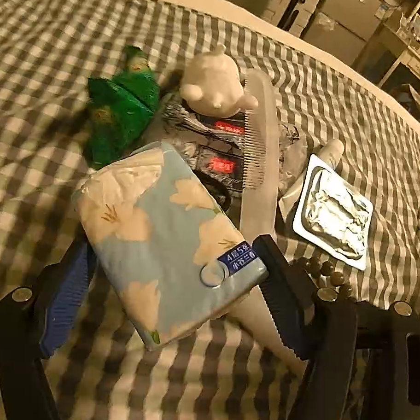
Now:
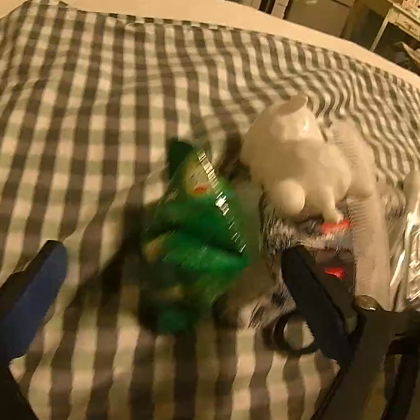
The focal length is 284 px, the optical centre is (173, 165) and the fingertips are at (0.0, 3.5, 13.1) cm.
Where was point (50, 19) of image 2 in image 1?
out of view
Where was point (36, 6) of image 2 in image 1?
out of view
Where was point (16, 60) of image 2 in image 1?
[52, 5]
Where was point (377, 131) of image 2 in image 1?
[317, 111]
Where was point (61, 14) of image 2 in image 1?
out of view
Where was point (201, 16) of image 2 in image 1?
[194, 5]
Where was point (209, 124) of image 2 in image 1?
[169, 66]
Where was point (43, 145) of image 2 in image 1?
[57, 55]
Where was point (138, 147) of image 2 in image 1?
[117, 67]
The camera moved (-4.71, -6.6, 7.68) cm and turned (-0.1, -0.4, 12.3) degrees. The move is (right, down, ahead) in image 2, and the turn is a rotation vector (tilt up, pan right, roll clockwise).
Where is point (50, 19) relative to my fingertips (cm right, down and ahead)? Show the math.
Same point in image 1: out of view, so can't triangulate
Depth ≈ 21.4 cm
Right of the camera ≈ -11.1 cm
Down from the camera ≈ -13.2 cm
From the fingertips = (right, down, depth) − fingertips = (-11.1, -13.2, 21.4) − (0.0, 3.5, 13.1) = (-11.1, -16.7, 8.3) cm
If I closed now, would that point be between the fingertips? no
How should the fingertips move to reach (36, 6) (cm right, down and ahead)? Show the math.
Same point in image 1: out of view, so can't triangulate
Depth ≈ 21.3 cm
Right of the camera ≈ -12.9 cm
Down from the camera ≈ -14.9 cm
From the fingertips = (right, down, depth) − fingertips = (-12.9, -14.9, 21.3) − (0.0, 3.5, 13.1) = (-12.9, -18.4, 8.2) cm
If I closed now, would that point be between the fingertips? no
